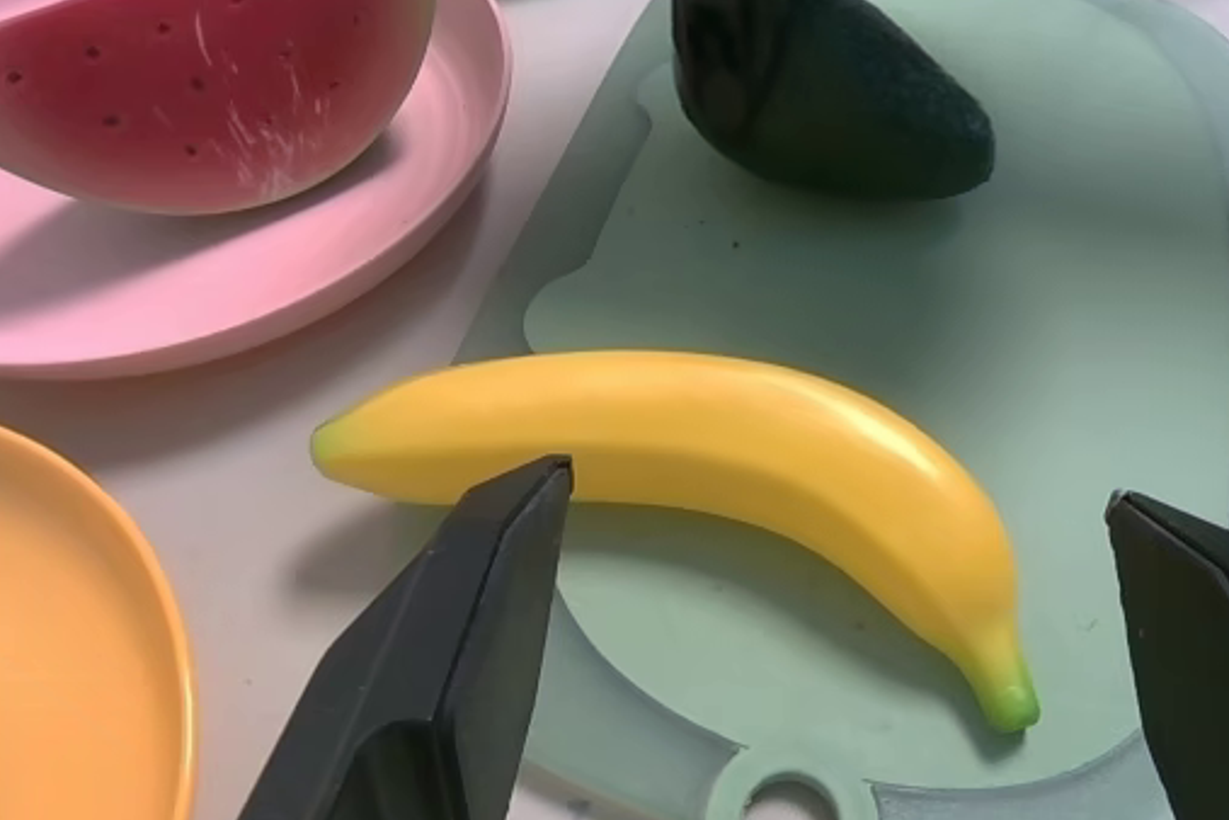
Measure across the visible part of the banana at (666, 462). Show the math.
Actual span ≈ 13.1 cm
Edges: (430, 373), (1018, 594)
Span in pixels = √((1018 - 430)² + (594 - 373)²) = 628 px
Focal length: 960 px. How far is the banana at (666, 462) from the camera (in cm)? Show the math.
Depth = focal length · actual span / span in pixels = 960 · 13.1 / 628 = 20.0 cm
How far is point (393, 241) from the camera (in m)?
0.239
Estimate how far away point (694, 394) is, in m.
0.202
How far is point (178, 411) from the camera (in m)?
0.238
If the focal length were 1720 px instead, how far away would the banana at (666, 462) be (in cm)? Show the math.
Depth = focal length · actual span / span in pixels = 1720 · 13.1 / 628 = 35.9 cm
